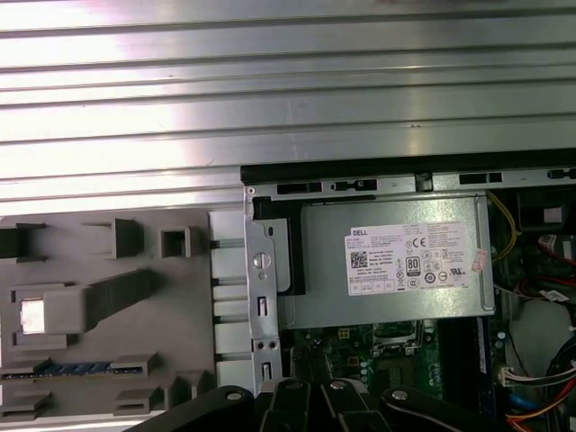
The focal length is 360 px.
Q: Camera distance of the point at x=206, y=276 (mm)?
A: 374
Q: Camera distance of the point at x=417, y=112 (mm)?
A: 390
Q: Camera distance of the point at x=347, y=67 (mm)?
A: 390
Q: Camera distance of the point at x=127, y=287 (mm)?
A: 316
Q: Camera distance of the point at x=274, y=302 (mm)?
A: 208
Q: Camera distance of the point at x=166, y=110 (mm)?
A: 384
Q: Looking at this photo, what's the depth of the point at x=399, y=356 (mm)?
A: 359
